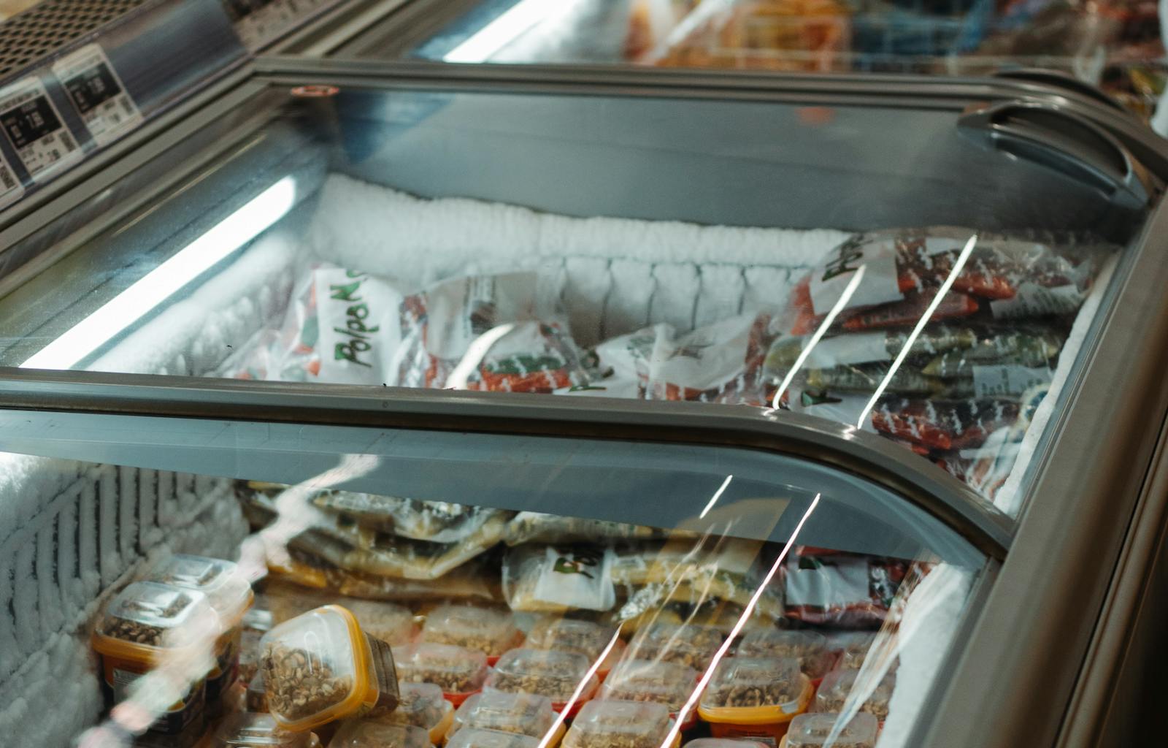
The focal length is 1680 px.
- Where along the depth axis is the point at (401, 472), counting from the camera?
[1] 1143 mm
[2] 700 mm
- [1] 1143 mm
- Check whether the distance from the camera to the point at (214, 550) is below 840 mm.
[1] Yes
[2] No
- [2] No
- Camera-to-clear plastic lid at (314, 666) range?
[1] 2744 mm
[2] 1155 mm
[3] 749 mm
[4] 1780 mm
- [2] 1155 mm
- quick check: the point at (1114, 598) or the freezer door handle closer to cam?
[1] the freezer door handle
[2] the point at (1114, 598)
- [2] the point at (1114, 598)
